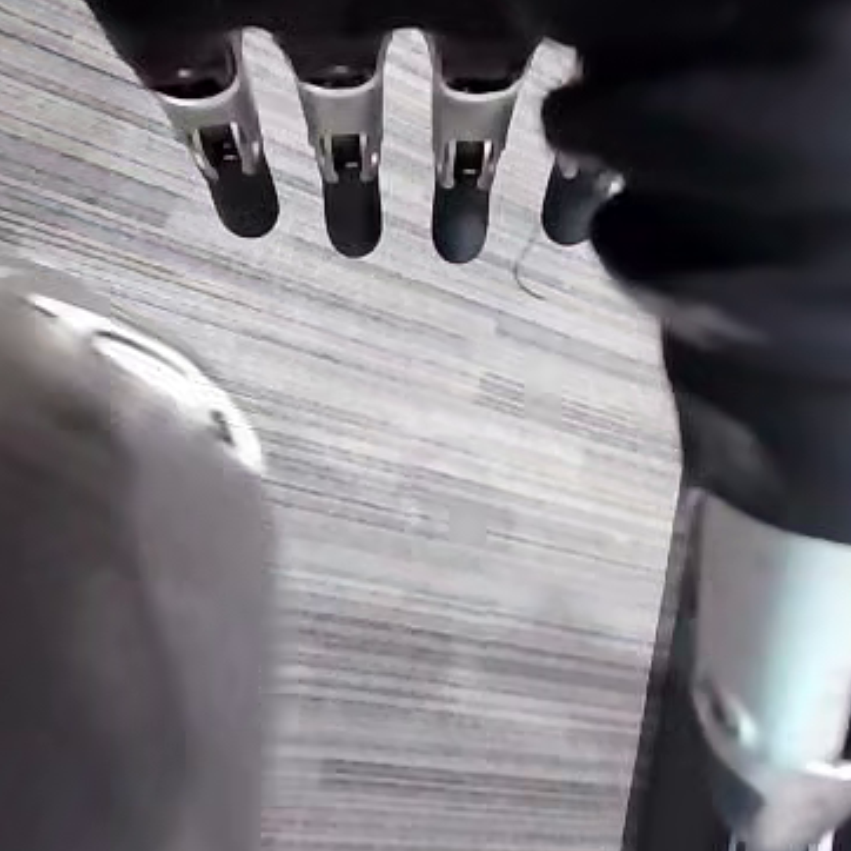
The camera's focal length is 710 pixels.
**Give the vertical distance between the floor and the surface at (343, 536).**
0.0 centimeters

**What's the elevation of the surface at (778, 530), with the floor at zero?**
53.9 centimeters

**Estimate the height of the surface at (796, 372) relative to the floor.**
54.9 centimeters

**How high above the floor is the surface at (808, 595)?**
53.8 centimeters

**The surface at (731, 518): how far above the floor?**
53.4 centimeters

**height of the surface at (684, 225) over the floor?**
54.6 centimeters

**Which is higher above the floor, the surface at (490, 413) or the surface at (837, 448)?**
the surface at (837, 448)

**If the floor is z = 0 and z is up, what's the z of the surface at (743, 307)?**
54.8 centimeters

